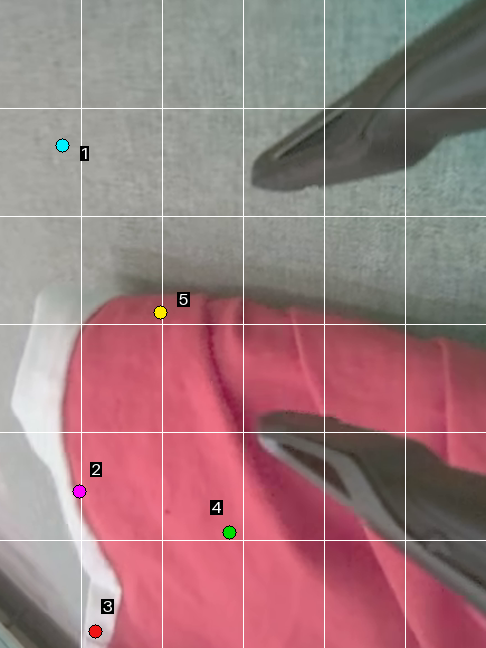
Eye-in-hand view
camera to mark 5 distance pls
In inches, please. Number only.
5.9
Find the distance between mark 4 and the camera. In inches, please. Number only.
5.8
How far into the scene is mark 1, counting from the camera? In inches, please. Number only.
6.7
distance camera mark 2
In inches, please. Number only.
6.7
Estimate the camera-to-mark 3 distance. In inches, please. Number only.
8.2
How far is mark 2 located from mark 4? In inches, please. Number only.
2.0
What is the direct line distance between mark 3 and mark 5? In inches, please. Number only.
5.4
